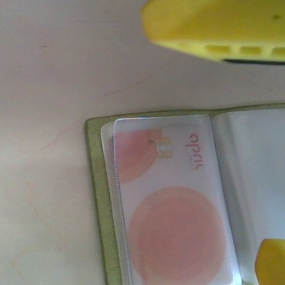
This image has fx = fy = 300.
Input: Distance from the jaw tips to the holder near (101, 221) along the approach axis, in centimeters? Round it. Tell me briefly.
Output: About 5 cm.
